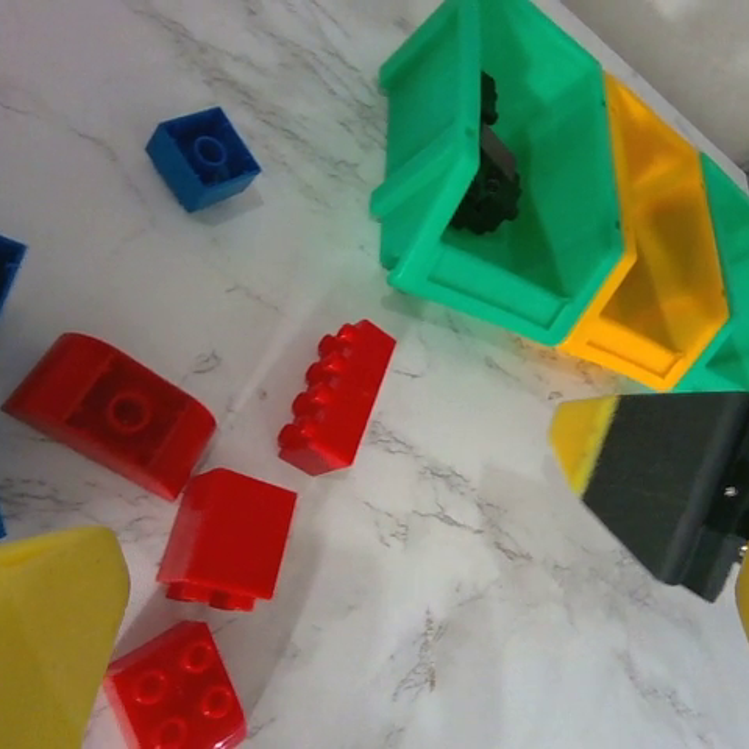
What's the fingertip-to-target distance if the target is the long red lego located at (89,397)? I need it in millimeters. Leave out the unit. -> 152
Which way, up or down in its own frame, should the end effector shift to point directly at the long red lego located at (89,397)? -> down
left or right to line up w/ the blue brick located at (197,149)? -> left
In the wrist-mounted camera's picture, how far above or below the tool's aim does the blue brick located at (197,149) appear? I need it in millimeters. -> 29 up
